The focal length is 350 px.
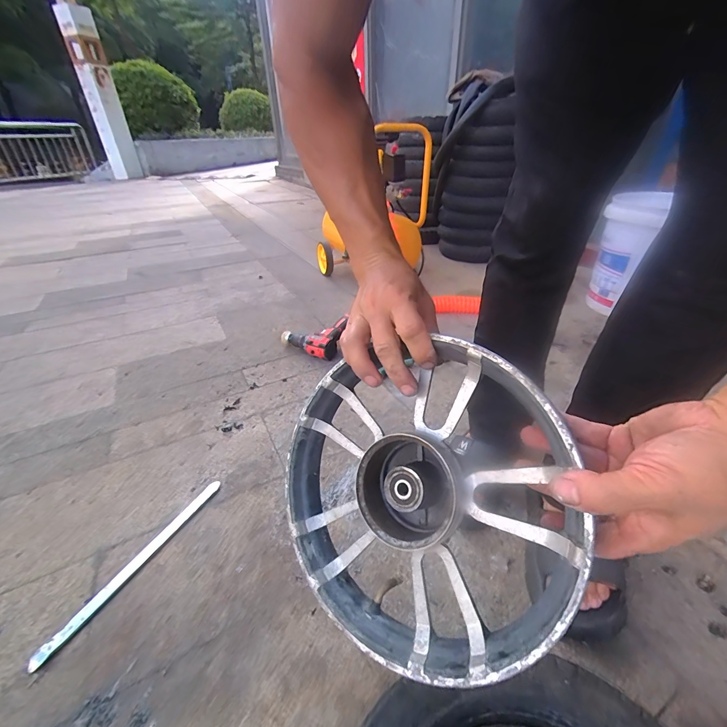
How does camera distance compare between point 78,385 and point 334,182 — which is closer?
point 334,182

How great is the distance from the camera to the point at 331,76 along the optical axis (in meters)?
0.308

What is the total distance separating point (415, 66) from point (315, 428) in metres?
2.335

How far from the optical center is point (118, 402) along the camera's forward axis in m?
0.810

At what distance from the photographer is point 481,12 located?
60.28 inches

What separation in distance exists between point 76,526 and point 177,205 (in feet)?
7.949

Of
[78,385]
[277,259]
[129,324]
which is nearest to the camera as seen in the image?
[78,385]

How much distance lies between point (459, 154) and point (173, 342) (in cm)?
122.7

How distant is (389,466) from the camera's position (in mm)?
339

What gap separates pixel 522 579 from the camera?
1.573 ft

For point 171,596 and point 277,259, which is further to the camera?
point 277,259

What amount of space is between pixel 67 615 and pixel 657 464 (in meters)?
0.666

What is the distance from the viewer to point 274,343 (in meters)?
1.026

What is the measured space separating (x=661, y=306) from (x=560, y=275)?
119 millimetres

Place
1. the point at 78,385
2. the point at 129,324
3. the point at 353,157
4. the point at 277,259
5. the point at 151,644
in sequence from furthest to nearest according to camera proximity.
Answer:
the point at 277,259 > the point at 129,324 > the point at 78,385 > the point at 151,644 > the point at 353,157

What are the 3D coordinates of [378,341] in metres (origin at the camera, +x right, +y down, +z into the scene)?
(0.013, -0.019, 0.299)

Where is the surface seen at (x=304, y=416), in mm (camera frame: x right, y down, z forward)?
(-61, 55, 361)

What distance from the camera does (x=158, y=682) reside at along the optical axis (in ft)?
1.303

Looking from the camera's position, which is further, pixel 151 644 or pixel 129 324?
pixel 129 324

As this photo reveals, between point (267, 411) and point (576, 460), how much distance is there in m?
0.661

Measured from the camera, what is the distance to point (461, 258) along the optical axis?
65.71 inches

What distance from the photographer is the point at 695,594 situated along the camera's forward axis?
1.514 feet

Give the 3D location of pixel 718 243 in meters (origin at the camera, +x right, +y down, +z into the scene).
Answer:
(0.350, -0.118, 0.344)
